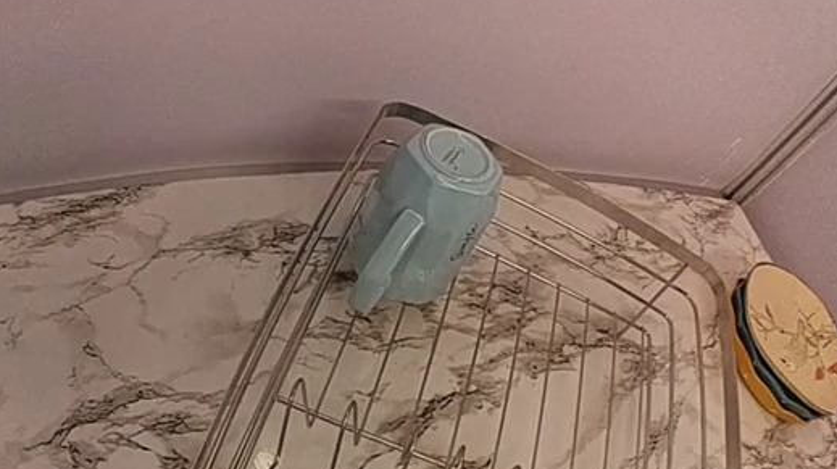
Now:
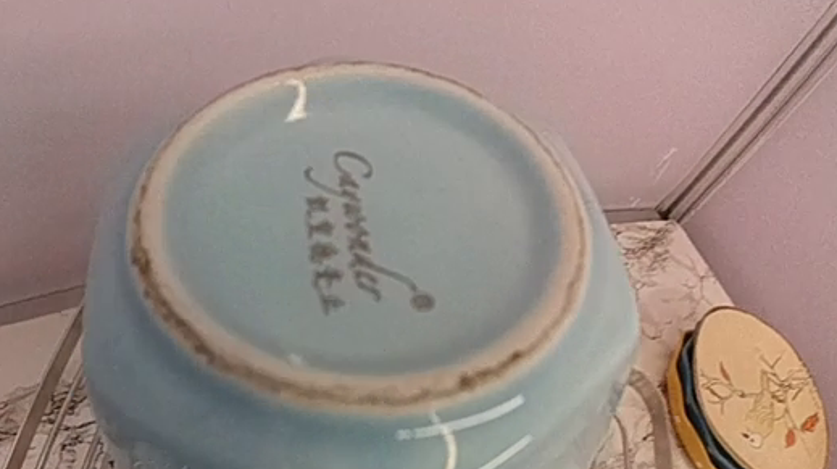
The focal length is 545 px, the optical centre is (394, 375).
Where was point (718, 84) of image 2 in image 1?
[778, 89]
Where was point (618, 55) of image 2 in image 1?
[703, 56]
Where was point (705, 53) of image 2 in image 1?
[769, 63]
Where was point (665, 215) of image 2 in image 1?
[728, 197]
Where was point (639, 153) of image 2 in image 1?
[712, 138]
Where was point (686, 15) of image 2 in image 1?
[756, 31]
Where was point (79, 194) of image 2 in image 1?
[319, 86]
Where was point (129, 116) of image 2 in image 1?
[374, 37]
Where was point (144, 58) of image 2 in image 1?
out of view
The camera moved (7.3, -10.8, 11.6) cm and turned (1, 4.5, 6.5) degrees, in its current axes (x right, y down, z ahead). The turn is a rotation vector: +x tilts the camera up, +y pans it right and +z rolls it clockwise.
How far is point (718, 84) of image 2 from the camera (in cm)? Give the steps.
In image 1: (778, 89)
Lens distortion: too large to triangulate
Depth ≈ 44.6 cm
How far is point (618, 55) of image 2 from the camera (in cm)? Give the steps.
In image 1: (703, 56)
Lens distortion: too large to triangulate
Depth ≈ 36.4 cm
